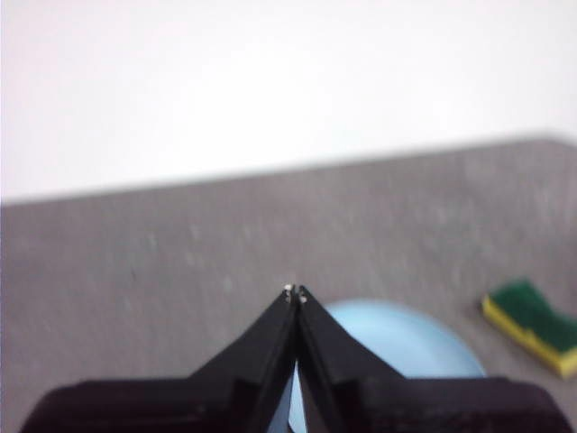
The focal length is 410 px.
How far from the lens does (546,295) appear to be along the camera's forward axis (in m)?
0.54

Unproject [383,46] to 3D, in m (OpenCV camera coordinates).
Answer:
(0.173, -0.335, 0.806)

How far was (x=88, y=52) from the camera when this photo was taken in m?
0.65

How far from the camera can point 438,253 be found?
2.017ft

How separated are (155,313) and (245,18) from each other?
0.50m

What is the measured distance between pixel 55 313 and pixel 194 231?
0.743 feet

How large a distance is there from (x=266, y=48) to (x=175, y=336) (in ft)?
1.71

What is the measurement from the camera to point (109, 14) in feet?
2.06

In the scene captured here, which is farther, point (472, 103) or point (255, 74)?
point (472, 103)

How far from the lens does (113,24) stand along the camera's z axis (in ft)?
2.09

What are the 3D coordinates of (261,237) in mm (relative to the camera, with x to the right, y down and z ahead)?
(-54, 33, 642)

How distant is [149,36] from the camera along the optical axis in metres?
0.66

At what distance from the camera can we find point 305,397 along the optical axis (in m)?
0.11

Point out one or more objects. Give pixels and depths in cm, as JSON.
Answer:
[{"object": "plate", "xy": [396, 338], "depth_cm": 45.7}, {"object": "sponge", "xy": [532, 326], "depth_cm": 45.1}]

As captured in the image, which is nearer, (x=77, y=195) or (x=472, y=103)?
(x=77, y=195)

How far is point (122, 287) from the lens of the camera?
0.53m

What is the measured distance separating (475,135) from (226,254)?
726 mm

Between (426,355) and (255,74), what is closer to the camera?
(426,355)
